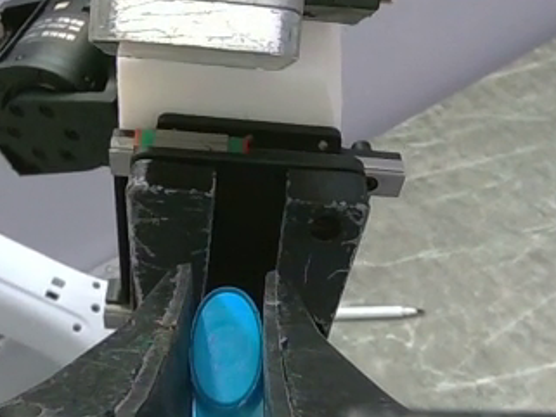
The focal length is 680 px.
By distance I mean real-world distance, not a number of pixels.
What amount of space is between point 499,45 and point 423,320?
0.37 metres

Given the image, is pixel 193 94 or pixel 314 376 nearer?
pixel 314 376

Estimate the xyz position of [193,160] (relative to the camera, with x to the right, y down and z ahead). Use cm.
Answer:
(-2.1, -1.2, 17.1)

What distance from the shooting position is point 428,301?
1.892 ft

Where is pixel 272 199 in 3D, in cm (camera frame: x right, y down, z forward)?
(-0.2, -0.2, 17.9)

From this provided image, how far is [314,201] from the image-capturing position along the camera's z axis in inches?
6.59

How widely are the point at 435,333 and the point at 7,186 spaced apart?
17.81 inches

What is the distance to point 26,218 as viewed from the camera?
73.0 centimetres

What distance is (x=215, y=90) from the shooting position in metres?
0.17

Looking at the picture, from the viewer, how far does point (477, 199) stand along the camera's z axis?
63.2 centimetres

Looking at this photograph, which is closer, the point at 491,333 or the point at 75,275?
the point at 75,275

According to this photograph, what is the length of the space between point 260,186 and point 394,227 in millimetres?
490

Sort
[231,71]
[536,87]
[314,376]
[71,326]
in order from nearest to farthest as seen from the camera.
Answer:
[314,376] → [231,71] → [71,326] → [536,87]

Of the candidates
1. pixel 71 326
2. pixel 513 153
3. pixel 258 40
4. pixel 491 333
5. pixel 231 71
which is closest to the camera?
pixel 258 40

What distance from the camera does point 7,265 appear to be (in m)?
0.44

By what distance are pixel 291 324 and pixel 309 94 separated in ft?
0.28

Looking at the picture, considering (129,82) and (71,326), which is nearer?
(129,82)

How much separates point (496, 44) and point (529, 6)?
52mm

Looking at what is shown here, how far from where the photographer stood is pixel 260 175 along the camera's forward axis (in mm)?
174

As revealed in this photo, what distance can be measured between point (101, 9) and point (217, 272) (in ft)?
0.29

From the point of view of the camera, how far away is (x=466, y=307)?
0.56 m

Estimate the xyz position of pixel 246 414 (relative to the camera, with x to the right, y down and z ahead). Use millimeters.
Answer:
(-6, 40, 132)

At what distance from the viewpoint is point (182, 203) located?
6.52 inches
